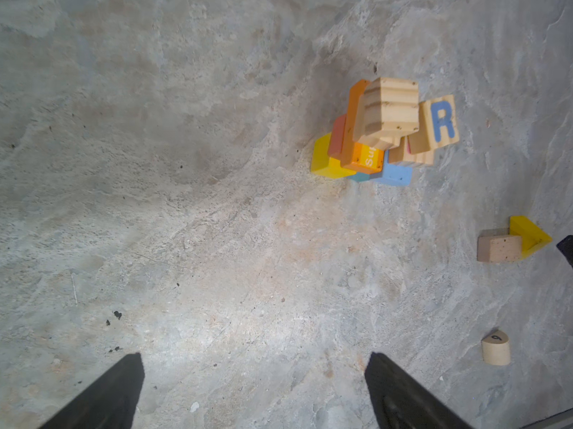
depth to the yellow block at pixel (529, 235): 0.355 m
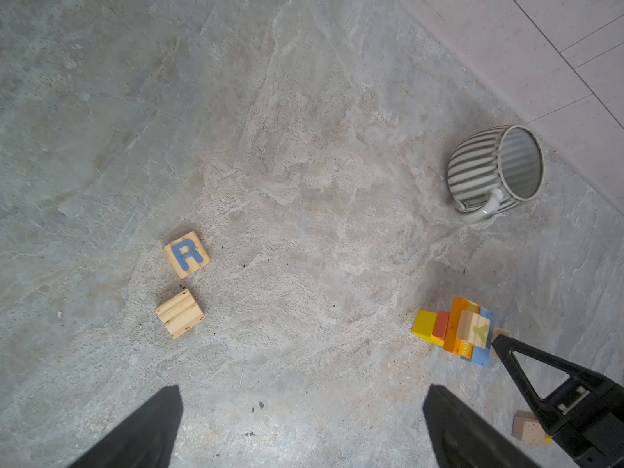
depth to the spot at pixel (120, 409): 0.207 m
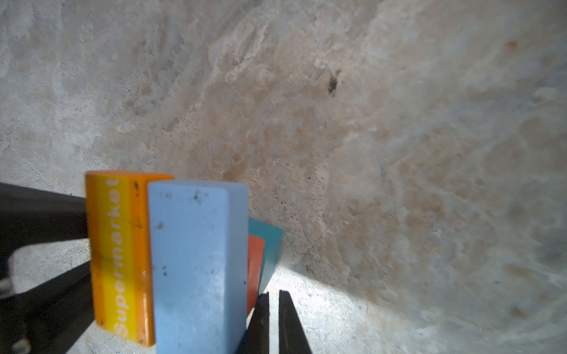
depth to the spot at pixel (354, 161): 0.099 m
